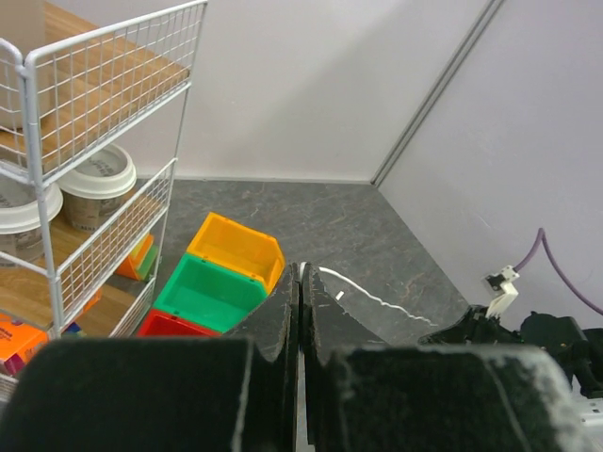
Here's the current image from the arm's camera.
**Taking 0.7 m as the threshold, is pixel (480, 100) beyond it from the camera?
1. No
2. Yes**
2. Yes

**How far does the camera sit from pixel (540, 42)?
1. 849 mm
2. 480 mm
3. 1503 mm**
1. 849 mm

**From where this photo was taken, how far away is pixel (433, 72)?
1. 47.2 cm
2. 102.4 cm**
2. 102.4 cm

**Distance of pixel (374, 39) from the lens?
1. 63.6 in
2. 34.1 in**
2. 34.1 in

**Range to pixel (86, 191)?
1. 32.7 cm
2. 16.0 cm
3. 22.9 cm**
1. 32.7 cm

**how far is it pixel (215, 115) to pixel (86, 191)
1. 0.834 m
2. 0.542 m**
2. 0.542 m

